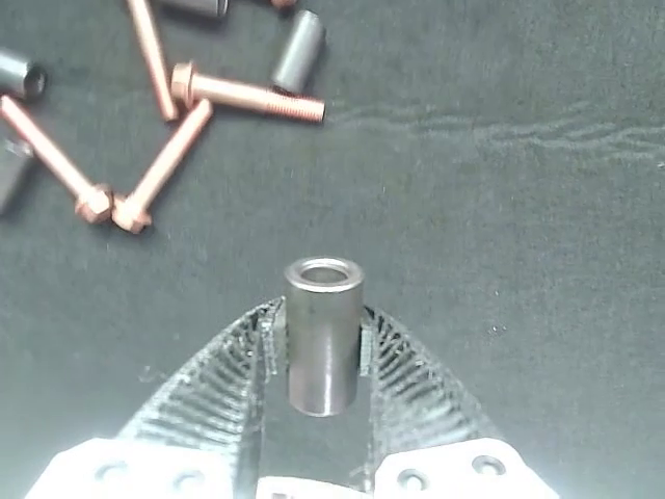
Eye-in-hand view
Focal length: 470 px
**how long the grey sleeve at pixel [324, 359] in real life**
4.1 centimetres

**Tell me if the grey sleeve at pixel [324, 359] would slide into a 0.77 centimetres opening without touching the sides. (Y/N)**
N

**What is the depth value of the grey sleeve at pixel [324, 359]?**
11.7 centimetres

